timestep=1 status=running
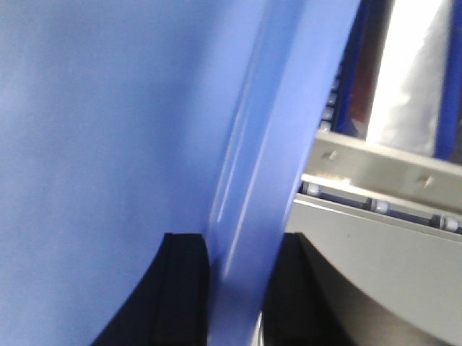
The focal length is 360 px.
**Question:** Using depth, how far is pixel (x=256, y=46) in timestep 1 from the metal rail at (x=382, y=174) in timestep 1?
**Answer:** 12.0 cm.

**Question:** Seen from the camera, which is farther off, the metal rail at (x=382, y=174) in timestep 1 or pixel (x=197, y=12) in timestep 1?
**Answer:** The metal rail at (x=382, y=174) in timestep 1.

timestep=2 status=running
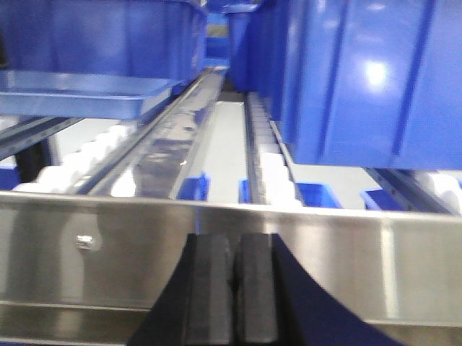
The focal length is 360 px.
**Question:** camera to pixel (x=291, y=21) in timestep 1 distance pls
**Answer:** 10.2 cm.

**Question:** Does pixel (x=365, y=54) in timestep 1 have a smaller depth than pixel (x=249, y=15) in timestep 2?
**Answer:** Yes.

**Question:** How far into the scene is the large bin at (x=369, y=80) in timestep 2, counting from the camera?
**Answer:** 28.9 cm.

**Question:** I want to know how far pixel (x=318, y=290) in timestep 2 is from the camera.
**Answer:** 8.3 cm.

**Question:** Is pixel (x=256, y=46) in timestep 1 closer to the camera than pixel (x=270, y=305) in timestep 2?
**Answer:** No.

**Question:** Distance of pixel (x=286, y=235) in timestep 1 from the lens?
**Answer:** 10.3 cm.

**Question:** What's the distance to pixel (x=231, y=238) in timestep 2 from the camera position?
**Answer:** 20.1 cm.

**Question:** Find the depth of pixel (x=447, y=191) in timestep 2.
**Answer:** 31.8 cm.

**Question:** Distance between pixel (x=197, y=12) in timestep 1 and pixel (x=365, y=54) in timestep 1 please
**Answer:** 11.3 cm.

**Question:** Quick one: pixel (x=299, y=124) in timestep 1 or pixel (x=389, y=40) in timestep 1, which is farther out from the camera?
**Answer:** Pixel (x=389, y=40) in timestep 1.

